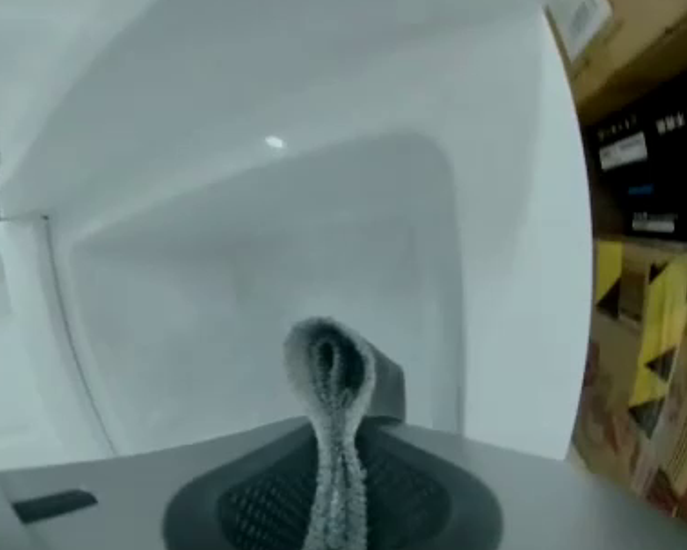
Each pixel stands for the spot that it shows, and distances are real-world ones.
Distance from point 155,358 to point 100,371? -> 43mm
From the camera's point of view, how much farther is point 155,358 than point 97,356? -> 30mm
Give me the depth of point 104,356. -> 160mm
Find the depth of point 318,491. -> 80mm
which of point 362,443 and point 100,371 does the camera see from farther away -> point 100,371
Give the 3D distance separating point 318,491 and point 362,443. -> 23mm
